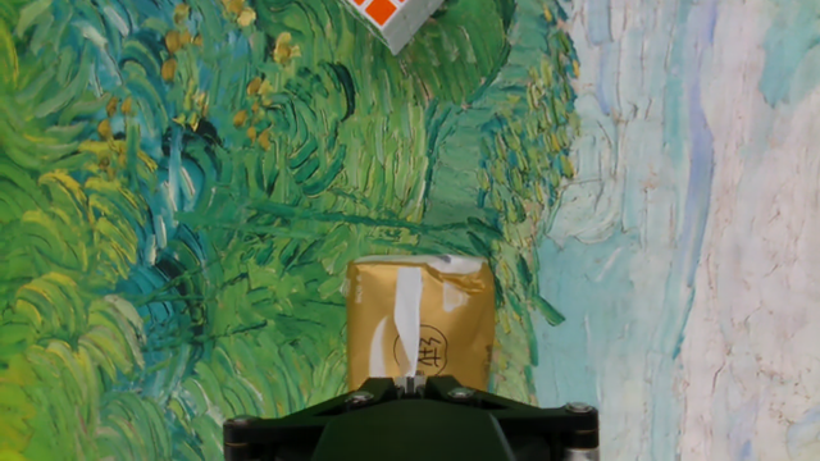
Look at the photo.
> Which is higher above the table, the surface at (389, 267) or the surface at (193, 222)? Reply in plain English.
Of the surface at (389, 267) and the surface at (193, 222), the surface at (389, 267) is higher.
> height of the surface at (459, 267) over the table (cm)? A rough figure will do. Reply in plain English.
The surface at (459, 267) is 4 cm above the table.
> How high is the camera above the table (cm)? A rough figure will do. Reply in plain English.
The camera is 41 cm above the table.
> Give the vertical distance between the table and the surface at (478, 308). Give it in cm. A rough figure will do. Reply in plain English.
The surface at (478, 308) is 4 cm above the table.
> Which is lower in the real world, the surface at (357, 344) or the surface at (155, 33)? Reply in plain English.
Of the surface at (357, 344) and the surface at (155, 33), the surface at (155, 33) is lower.
